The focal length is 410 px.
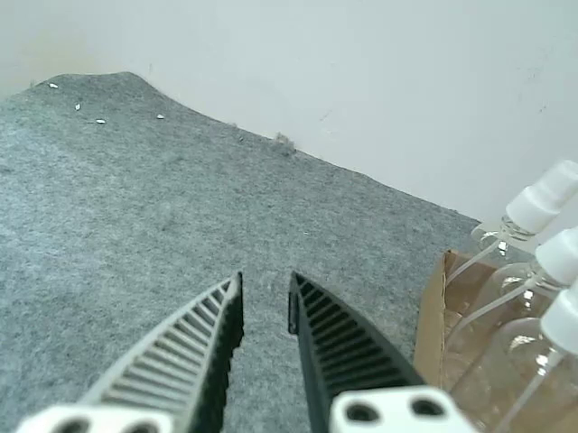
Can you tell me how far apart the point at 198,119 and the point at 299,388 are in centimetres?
27.5

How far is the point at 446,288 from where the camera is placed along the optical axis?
0.276m

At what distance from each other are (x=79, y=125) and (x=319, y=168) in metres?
0.214

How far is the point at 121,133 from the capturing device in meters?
0.358

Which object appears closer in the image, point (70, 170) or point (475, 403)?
point (475, 403)

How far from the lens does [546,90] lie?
1.277 ft

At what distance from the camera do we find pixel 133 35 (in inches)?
18.36

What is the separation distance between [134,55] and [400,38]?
0.984 feet

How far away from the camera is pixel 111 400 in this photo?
0.080m

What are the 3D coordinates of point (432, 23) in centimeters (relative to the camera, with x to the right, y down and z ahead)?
(13.4, -18.6, 38.5)

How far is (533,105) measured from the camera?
401mm

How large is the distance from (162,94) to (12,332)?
0.955ft

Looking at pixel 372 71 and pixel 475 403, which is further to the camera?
pixel 372 71

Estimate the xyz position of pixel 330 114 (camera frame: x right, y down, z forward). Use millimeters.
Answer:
(45, -118, 449)

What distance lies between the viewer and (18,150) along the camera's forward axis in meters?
0.322

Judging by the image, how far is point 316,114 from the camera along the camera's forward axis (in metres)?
0.452
